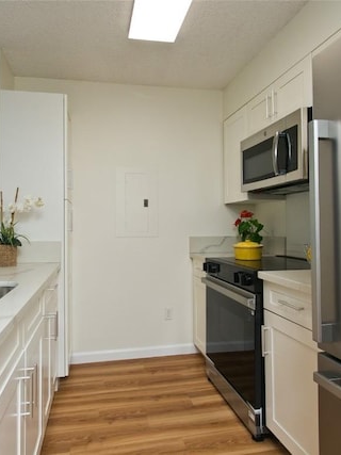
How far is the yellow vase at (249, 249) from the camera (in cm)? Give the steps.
Endpoints: (233, 250), (262, 250)
Physical size ≈ 20.1 cm
Size in the image = 262 - 233 = 29 px
Focal length ≈ 310 px
Depth = focal length * physical size / size in the image = 310 * 20.1 / 29 = 214.9 cm
